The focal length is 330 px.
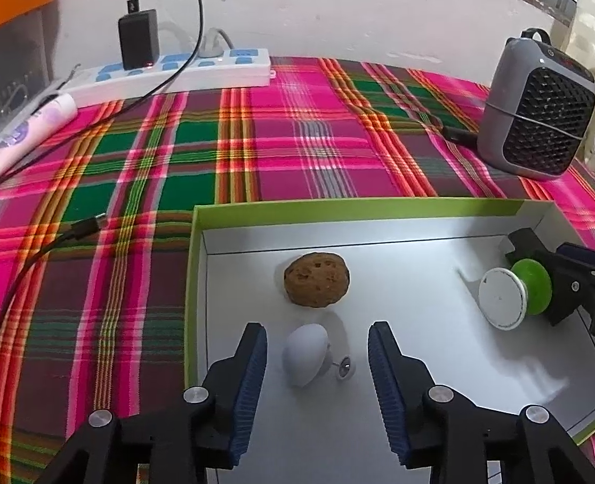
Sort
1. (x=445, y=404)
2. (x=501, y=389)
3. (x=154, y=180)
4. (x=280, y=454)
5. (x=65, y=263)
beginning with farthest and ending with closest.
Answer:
(x=154, y=180) > (x=65, y=263) > (x=501, y=389) > (x=280, y=454) > (x=445, y=404)

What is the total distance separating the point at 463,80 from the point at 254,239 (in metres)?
0.50

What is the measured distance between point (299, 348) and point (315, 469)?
5.0 centimetres

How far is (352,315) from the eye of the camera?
15.4cm

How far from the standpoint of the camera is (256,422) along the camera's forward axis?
118 millimetres

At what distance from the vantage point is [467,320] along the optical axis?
15.6cm

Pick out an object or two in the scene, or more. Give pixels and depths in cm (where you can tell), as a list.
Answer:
- black charger (138, 39): 27.6 cm
- grey fan heater (538, 110): 20.6 cm
- black cable (30, 263)
- white tube (18, 144)
- small stand (306, 355): 12.1 cm
- brown walnut-like ball (317, 279): 14.1 cm

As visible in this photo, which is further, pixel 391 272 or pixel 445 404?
pixel 391 272

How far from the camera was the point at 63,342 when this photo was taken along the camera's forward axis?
0.425 feet

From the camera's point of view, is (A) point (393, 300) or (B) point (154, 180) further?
(B) point (154, 180)

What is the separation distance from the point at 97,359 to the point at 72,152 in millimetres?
197

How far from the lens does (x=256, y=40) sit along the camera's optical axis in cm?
42.8

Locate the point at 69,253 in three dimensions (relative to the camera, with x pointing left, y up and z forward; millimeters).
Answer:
(139, -6, 164)

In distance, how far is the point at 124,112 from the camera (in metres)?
0.28

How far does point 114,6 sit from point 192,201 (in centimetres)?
41.1

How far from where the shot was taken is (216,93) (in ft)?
1.01

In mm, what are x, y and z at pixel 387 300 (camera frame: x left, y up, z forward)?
(-46, -30, 161)

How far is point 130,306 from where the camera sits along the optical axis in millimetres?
148
